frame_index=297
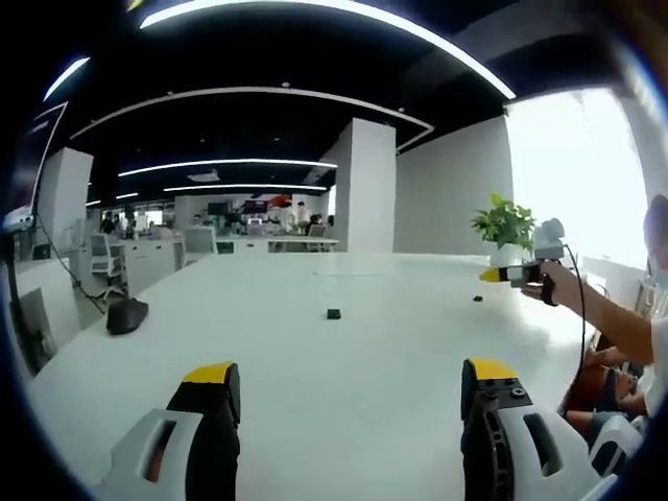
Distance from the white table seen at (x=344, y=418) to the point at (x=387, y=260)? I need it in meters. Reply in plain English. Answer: The white table seen at (x=344, y=418) lies at a distance from the point at (x=387, y=260) of about 0.83 metres.
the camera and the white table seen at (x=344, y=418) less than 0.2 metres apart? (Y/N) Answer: Y
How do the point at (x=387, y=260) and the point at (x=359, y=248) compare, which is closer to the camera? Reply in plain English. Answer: Between the point at (x=359, y=248) and the point at (x=387, y=260), the nearer to the camera turns out to be the point at (x=387, y=260).
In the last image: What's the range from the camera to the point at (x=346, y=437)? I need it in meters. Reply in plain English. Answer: The depth of the point at (x=346, y=437) is 0.11 metres.
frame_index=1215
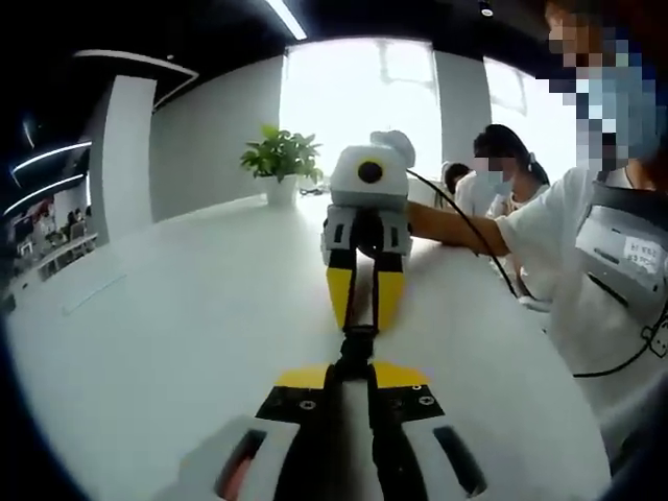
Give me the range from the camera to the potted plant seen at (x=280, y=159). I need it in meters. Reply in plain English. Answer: The potted plant seen at (x=280, y=159) is at a depth of 0.80 metres.
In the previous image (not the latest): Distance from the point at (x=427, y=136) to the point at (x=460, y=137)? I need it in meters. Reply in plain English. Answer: The straight-line distance between the point at (x=460, y=137) and the point at (x=427, y=136) is 0.66 metres.
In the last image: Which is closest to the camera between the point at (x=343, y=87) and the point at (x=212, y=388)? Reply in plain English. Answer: Of the point at (x=343, y=87) and the point at (x=212, y=388), the shallower in depth is the point at (x=212, y=388).
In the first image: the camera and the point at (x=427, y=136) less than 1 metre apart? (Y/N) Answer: N
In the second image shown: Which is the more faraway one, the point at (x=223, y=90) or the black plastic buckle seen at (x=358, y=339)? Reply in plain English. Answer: Of the point at (x=223, y=90) and the black plastic buckle seen at (x=358, y=339), the one farther from the camera is the point at (x=223, y=90).
